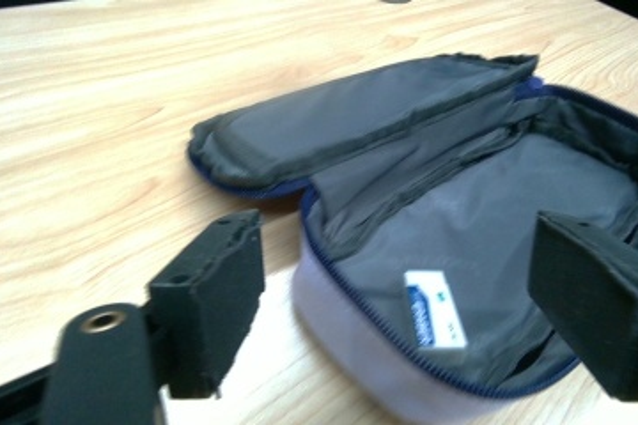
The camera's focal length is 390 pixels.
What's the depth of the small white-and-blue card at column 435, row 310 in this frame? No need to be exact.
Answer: 17cm
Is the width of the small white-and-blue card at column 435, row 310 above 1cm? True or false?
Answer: true
